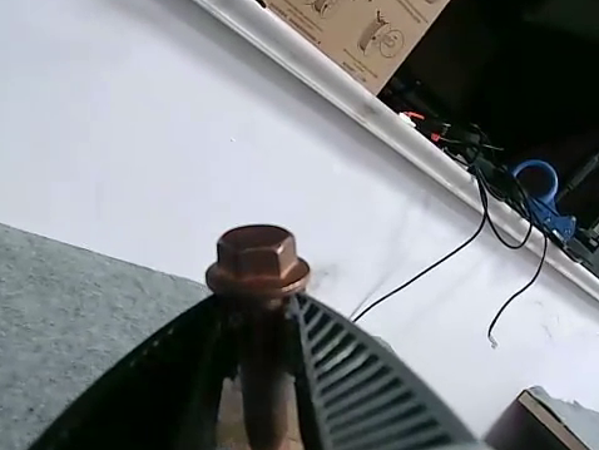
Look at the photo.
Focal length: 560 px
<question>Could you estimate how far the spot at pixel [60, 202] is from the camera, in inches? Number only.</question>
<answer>18.7</answer>
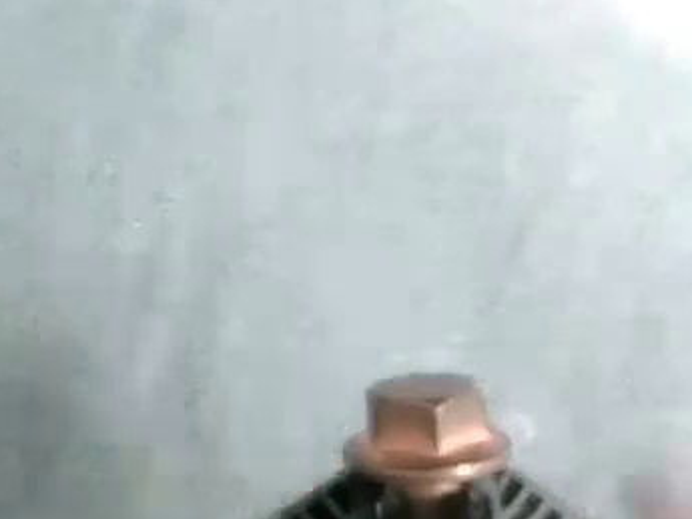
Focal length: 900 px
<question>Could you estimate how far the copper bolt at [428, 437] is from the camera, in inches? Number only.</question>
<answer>4.3</answer>
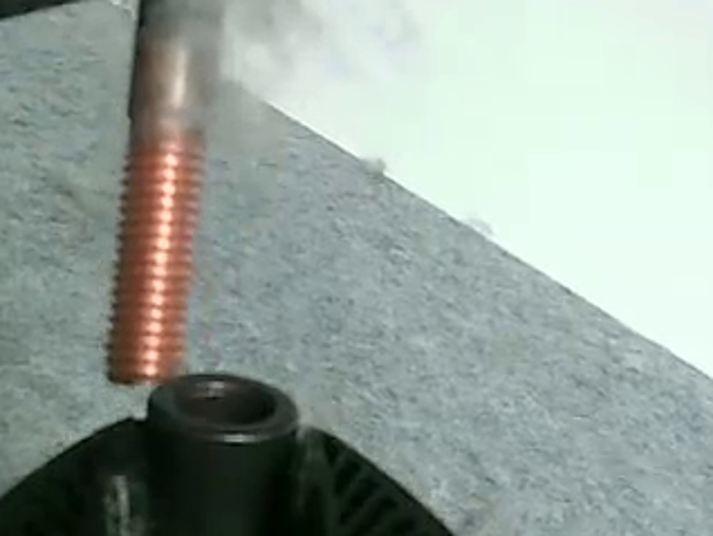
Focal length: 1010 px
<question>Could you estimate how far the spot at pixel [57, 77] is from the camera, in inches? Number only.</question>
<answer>18.8</answer>
